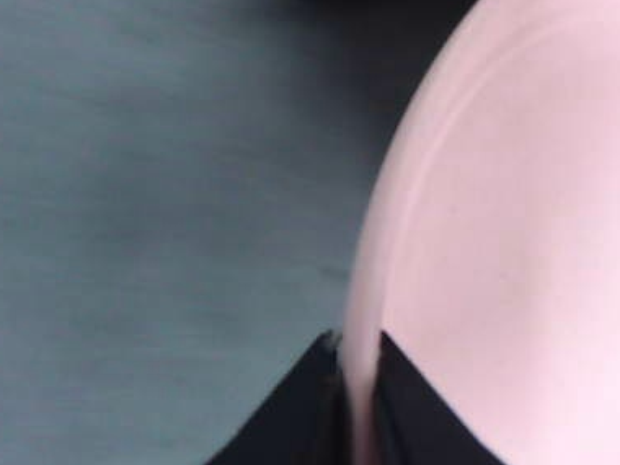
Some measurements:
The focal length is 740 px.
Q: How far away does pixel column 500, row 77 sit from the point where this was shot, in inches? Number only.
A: 6.5
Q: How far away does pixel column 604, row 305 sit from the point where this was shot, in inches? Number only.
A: 7.2
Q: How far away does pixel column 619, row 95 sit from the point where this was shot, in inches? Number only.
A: 7.2
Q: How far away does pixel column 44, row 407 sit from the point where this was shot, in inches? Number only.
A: 10.7
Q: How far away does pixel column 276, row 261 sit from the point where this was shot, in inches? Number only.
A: 10.9
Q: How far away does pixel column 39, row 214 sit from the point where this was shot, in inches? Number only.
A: 10.9
